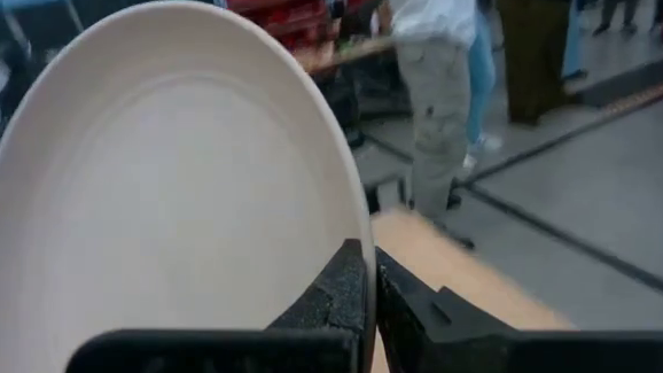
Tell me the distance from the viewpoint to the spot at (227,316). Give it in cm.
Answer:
Close to 14.2 centimeters.
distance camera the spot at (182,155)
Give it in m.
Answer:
Close to 0.156 meters.
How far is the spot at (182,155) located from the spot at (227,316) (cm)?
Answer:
Approximately 6.8 centimeters.
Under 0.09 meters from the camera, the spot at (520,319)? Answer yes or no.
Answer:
no
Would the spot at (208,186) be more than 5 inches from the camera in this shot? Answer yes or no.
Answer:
yes
